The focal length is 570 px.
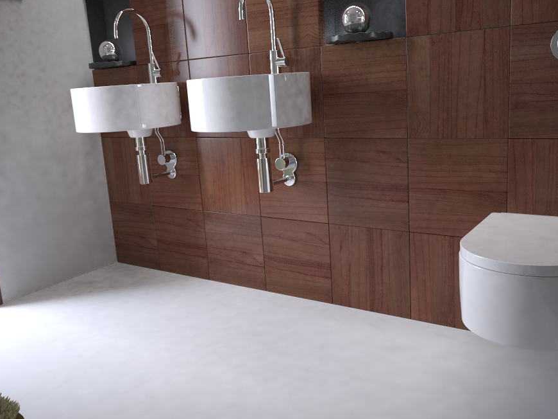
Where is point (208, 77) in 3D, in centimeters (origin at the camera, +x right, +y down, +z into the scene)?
(-29, -53, 229)

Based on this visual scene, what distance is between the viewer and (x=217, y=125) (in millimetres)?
1774

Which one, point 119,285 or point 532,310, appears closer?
point 532,310

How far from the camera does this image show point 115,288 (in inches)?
99.3

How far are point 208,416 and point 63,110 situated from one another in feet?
5.49

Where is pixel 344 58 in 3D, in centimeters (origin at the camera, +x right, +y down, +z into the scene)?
(22, -51, 192)

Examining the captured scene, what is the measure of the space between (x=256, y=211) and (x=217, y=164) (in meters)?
0.26

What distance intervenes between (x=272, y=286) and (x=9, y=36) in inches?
59.0

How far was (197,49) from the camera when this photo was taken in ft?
7.51

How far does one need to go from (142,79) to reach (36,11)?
52 cm

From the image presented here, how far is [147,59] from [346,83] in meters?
0.98

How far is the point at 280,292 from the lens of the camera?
7.60ft

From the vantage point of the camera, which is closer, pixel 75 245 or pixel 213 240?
pixel 213 240

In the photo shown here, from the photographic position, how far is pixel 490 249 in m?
1.30

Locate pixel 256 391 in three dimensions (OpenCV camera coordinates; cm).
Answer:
(-6, 51, 160)

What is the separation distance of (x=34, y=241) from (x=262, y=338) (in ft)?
4.00

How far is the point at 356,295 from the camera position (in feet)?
6.90

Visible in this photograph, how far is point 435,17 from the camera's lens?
5.64 feet

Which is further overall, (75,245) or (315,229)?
(75,245)

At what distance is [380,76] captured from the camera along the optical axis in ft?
6.11

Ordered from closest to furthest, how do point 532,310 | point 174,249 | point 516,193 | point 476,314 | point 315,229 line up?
point 532,310
point 476,314
point 516,193
point 315,229
point 174,249

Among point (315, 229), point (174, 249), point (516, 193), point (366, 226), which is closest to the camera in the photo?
point (516, 193)

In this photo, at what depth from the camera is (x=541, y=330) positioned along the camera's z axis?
3.99 feet
